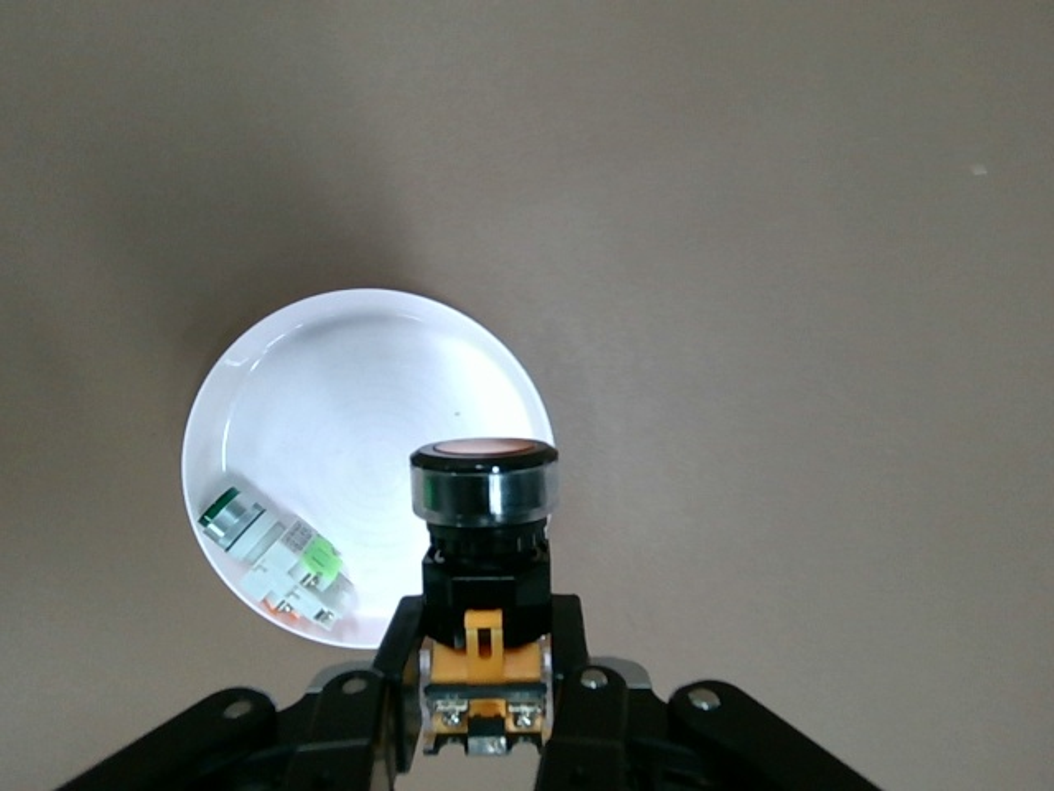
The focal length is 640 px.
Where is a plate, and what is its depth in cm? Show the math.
Pixel: (313, 412)
Edge pixels: (228, 584), (458, 313)
Apparent size = √((458 - 228)² + (584 - 313)²) = 355 px
Physical size ≈ 17.6 cm
Depth = focal length · physical size / apparent size = 640 · 17.6 / 355 = 31.7 cm
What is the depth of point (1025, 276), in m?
0.359
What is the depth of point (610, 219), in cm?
33.4
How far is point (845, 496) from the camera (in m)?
0.365
